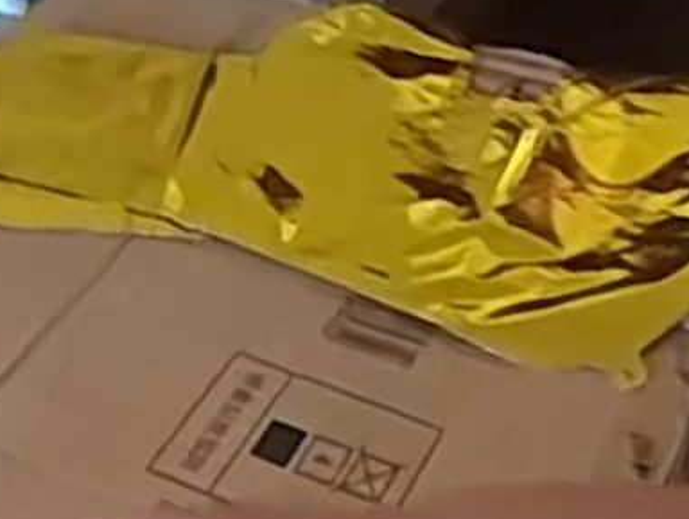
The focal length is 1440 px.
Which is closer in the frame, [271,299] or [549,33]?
[271,299]

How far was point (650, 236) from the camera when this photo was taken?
61.5 cm

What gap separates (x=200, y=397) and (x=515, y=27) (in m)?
2.279

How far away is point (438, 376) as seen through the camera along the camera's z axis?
1.871 feet

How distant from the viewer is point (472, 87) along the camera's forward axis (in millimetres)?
720

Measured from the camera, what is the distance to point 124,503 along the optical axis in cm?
52.9

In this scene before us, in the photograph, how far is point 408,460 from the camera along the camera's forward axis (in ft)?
1.756

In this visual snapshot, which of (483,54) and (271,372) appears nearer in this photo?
(271,372)

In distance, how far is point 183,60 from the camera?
0.734 metres

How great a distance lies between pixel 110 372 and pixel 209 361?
1.58 inches

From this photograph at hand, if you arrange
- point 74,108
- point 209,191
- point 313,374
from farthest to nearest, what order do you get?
point 74,108 → point 209,191 → point 313,374

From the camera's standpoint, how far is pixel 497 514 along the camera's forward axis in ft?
0.932

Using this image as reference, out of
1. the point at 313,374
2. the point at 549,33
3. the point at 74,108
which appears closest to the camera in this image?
the point at 313,374

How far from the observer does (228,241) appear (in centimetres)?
62.2

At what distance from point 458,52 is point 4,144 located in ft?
0.747

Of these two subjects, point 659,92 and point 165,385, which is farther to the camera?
point 659,92

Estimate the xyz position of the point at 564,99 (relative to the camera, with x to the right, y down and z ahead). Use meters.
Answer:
(0.108, -0.078, 0.699)

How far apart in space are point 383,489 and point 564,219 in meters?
0.157

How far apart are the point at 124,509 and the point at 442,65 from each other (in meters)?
0.298

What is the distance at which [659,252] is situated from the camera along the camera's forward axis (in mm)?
611

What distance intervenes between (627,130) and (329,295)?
6.63 inches

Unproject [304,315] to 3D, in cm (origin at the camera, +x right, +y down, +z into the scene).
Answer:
(-1.6, 2.2, 58.8)

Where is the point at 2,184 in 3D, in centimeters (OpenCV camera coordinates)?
(-15.7, -3.5, 66.1)
